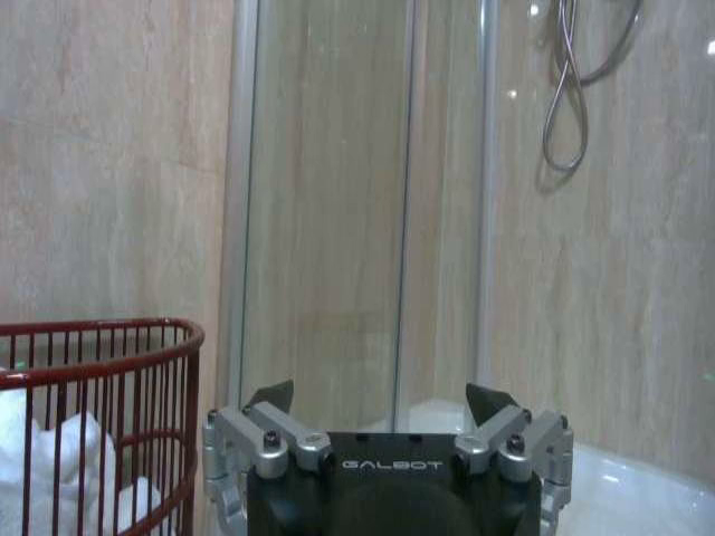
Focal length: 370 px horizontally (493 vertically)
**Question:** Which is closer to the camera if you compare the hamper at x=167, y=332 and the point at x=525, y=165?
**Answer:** That would be the hamper at x=167, y=332.

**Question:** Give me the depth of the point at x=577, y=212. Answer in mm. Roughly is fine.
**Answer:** The camera is 1043 millimetres from the point at x=577, y=212.

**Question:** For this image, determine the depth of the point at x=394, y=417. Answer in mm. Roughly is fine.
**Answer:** About 467 millimetres from the camera.

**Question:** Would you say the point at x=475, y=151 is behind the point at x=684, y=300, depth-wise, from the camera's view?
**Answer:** nope

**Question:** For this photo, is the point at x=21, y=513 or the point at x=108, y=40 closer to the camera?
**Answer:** The point at x=21, y=513 is the nearer one.

